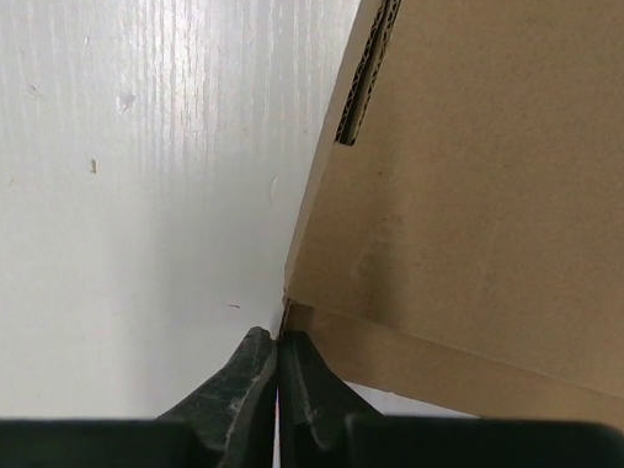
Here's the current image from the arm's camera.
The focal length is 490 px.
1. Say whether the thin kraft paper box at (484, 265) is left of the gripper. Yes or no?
no
